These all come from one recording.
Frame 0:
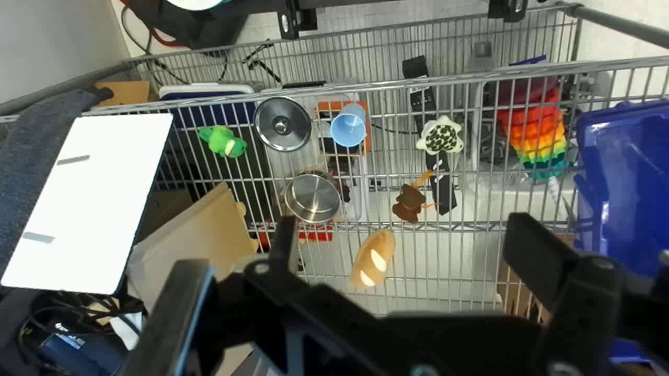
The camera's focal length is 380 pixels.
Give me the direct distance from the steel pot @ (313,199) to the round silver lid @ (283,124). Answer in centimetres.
13.6
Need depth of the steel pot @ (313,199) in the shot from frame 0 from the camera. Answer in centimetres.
64.4
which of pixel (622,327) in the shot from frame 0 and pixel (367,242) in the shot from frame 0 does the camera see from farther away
pixel (367,242) in the shot from frame 0
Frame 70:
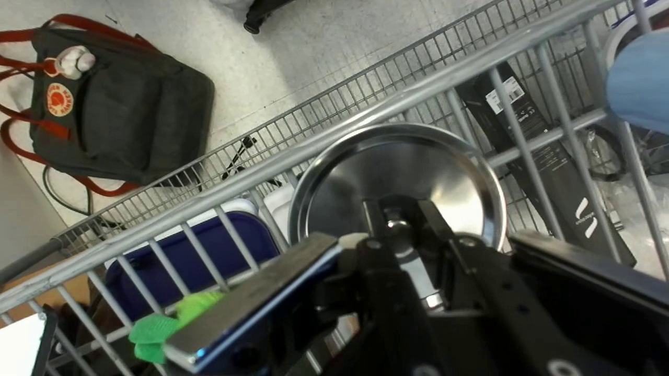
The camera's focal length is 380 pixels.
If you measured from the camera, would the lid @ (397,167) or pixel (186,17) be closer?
lid @ (397,167)
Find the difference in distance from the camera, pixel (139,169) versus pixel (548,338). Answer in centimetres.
70.9
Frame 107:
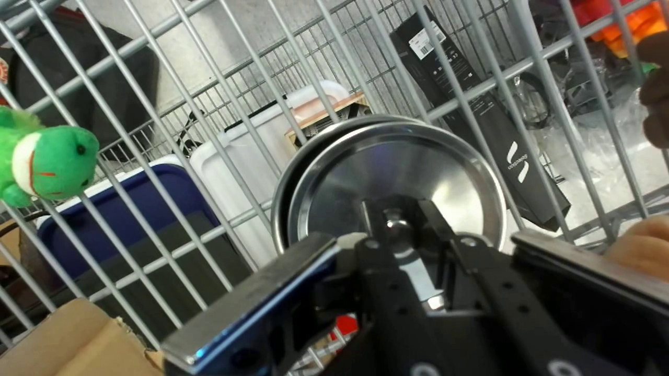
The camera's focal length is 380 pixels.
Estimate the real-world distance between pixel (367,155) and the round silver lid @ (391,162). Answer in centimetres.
1.2
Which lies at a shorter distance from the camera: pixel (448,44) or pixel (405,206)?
pixel (405,206)
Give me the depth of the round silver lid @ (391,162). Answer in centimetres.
17.7
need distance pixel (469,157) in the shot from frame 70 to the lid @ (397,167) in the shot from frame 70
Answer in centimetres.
3.1
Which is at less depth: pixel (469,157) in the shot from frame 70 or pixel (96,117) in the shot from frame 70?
pixel (469,157) in the shot from frame 70
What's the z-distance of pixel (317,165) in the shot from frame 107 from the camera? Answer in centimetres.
17.3
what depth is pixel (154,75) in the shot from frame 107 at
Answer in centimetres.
84.8
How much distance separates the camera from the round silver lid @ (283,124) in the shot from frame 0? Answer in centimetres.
59.4
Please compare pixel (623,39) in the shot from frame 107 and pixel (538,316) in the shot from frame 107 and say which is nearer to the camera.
pixel (538,316) in the shot from frame 107
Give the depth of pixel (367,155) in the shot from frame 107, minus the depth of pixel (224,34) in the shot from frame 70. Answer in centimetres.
-63.5
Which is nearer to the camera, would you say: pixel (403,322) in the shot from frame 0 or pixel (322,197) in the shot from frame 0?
pixel (403,322) in the shot from frame 0
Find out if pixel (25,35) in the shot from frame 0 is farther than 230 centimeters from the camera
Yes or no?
no
